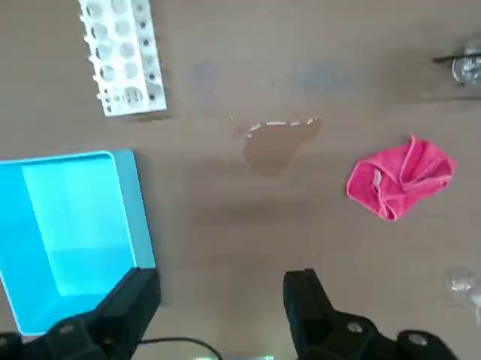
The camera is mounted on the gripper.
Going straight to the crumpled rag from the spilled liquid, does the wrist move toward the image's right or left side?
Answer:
right
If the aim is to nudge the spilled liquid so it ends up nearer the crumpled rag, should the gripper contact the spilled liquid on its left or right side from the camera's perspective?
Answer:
left
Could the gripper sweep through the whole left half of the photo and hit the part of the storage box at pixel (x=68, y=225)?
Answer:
yes
